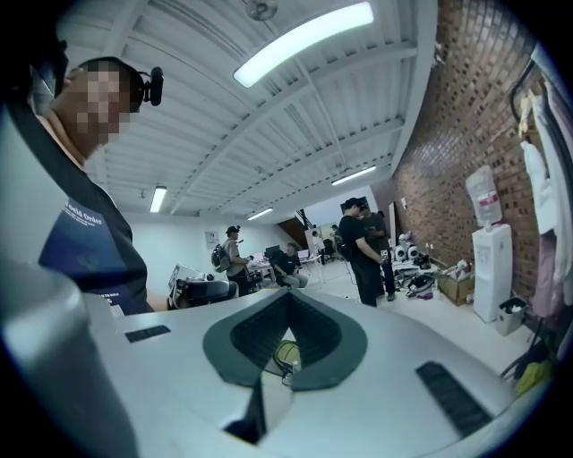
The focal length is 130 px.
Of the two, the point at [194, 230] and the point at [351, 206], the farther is the point at [194, 230].
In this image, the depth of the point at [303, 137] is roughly 2.14 m.
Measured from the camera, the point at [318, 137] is 2.19 m away.
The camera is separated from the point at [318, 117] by 1.74 m.
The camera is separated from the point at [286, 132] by 1.97 m.
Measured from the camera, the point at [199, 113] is 1.22 m away.
